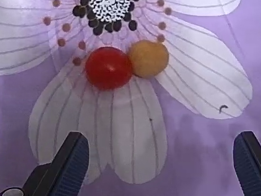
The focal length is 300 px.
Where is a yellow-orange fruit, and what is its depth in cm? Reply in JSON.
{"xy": [149, 58], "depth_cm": 19.0}
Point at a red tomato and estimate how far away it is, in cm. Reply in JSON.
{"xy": [109, 68], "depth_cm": 17.9}
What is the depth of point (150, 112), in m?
0.192
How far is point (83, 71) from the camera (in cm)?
19.0
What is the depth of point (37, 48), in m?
0.178
